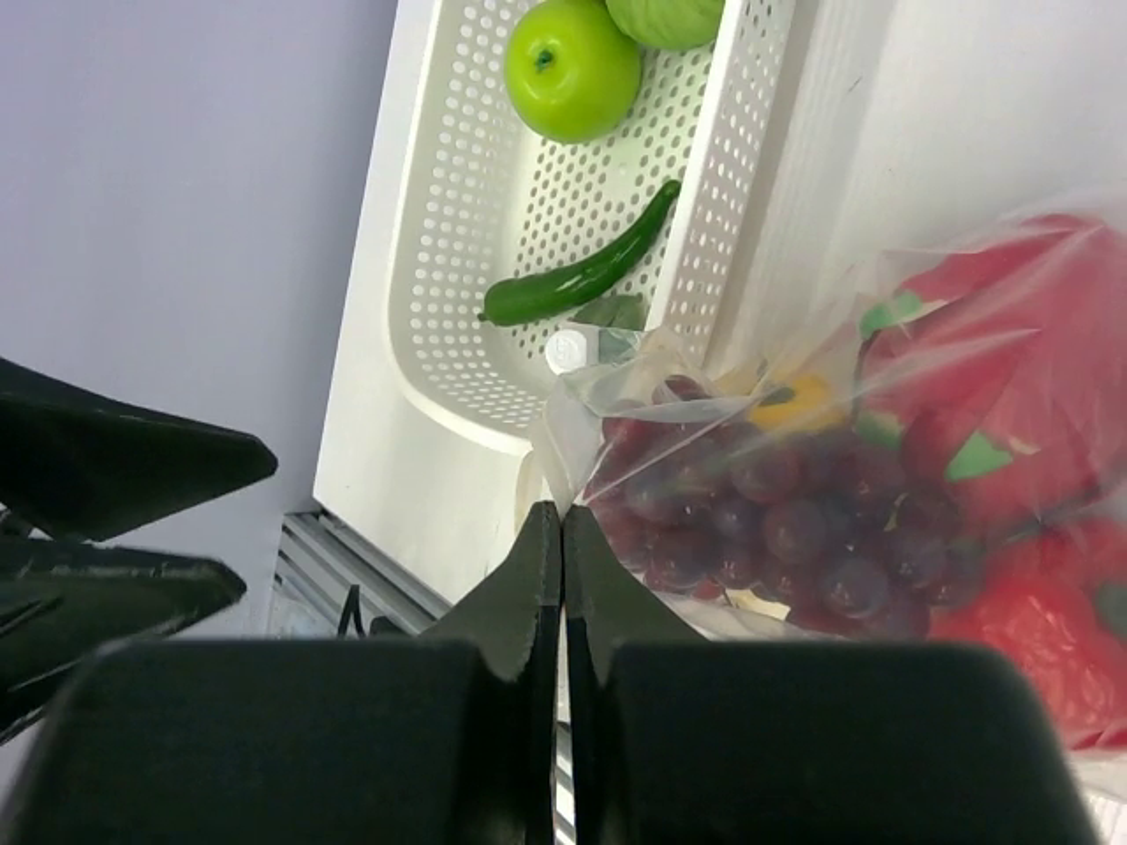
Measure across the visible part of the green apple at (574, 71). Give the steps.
Real span ≈ 7.9 cm
Endpoints: (506, 71), (640, 71)
Span in pixels = 640 - 506 = 134 px
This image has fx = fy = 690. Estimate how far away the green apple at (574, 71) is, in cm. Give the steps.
Depth = focal length × real span / span in pixels = 690 × 7.9 / 134 = 40.7 cm
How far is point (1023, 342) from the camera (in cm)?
24.0
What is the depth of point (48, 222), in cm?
54.0
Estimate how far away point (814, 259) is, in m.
0.36
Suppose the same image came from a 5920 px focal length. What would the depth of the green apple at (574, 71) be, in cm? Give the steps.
Depth = focal length × real span / span in pixels = 5920 × 7.9 / 134 = 349.0 cm
